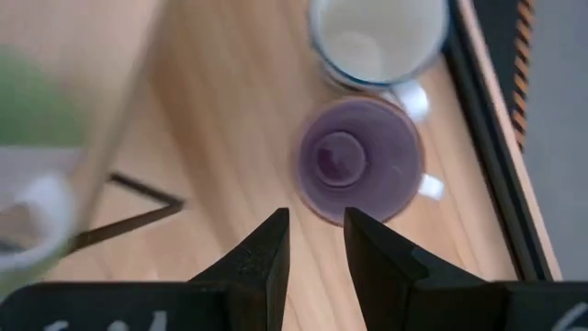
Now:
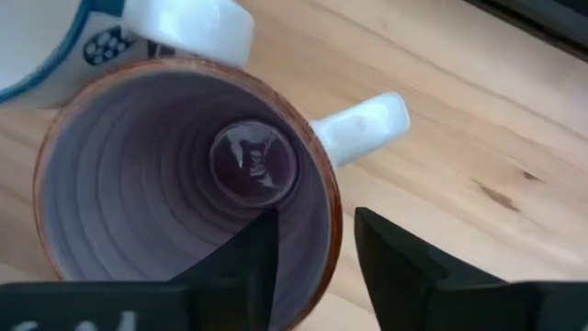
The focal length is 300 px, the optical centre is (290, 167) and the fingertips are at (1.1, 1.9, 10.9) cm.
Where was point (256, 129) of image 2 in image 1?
[350, 142]
